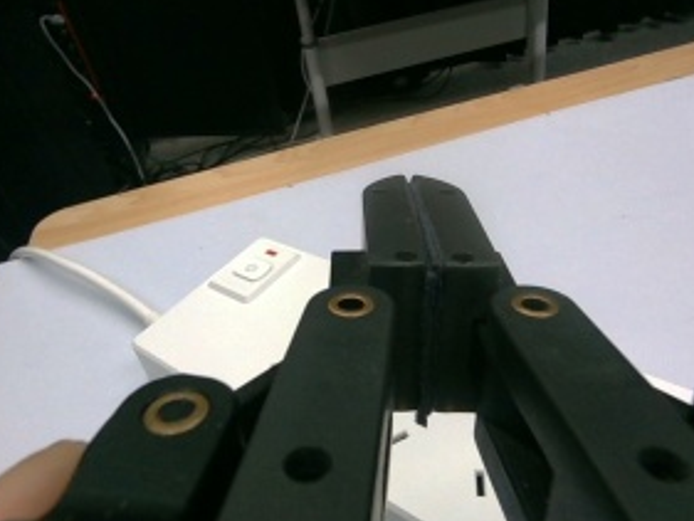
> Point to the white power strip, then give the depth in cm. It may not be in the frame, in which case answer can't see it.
(255,309), 24.3 centimetres
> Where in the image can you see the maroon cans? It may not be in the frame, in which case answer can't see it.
can't see it
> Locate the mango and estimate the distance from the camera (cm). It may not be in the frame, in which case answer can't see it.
can't see it
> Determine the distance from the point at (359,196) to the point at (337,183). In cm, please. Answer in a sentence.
The Euclidean distance from the point at (359,196) to the point at (337,183) measures 2.5 centimetres.
